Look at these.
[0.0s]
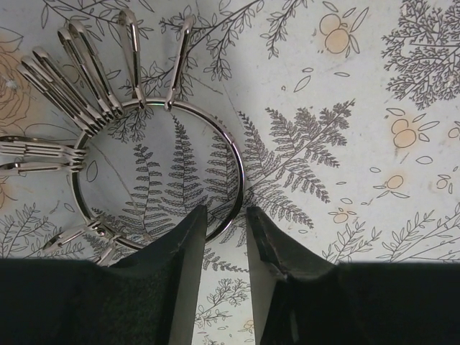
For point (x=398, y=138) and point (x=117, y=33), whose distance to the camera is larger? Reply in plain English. My answer is point (x=398, y=138).
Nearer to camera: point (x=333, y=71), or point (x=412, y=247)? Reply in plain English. Point (x=333, y=71) is the nearer one.
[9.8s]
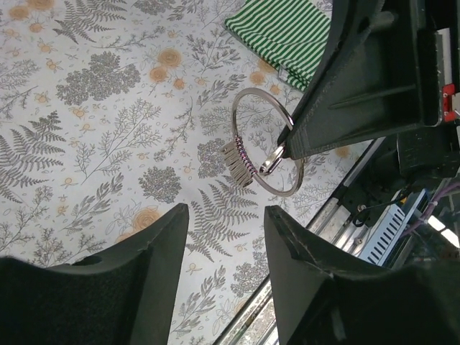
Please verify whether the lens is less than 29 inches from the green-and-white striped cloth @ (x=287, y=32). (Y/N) Y
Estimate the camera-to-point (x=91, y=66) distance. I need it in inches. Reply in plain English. Depth: 17.9 inches.
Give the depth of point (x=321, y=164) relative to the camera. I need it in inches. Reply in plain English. It's about 19.1 inches away.
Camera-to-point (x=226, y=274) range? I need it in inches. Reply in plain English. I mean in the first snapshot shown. Point (x=226, y=274) sits about 6.7 inches away.
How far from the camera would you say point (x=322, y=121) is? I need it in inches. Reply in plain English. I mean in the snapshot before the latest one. Around 5.2 inches.
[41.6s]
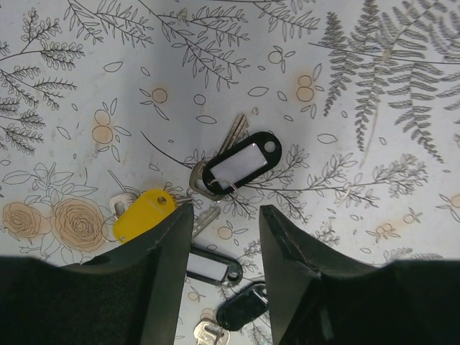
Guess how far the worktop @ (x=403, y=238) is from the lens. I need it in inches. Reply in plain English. The worktop @ (x=403, y=238) sits about 6.4 inches away.
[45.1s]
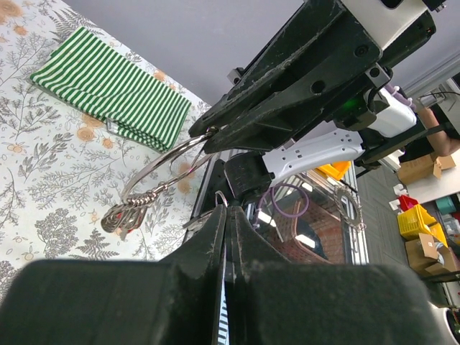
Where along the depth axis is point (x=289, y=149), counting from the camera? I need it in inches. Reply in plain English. Its depth is about 20.3 inches.
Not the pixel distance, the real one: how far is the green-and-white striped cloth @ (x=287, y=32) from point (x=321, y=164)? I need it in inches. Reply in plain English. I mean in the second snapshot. That's roughly 10.6 inches.
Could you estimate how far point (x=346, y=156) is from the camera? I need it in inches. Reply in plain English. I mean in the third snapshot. About 6.0 inches.
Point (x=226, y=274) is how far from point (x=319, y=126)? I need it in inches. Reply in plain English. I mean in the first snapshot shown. Estimated: 4.0 inches.
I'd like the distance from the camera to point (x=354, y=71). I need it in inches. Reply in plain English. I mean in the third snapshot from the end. 6.2 inches, roughly.
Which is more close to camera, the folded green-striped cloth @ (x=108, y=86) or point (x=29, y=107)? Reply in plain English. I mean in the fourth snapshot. Should be point (x=29, y=107).
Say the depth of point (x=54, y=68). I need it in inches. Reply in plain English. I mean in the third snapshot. Depth: 6.0 inches.
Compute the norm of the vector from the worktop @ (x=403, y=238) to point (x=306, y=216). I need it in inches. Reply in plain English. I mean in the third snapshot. Estimated: 2.3 inches.
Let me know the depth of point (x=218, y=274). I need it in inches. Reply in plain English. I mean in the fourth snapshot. Estimated at 2.6 inches.
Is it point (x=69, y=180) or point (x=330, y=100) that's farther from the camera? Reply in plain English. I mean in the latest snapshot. That's point (x=69, y=180).
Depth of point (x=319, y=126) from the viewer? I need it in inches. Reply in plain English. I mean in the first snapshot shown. About 5.2 inches from the camera.
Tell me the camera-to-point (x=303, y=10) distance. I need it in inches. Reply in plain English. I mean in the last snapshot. I'd estimate 6.8 inches.
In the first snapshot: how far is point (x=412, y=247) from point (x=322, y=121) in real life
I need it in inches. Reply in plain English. Estimated: 4.0 inches.
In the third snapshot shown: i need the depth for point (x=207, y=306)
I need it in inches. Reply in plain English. Maybe 7.5 inches.
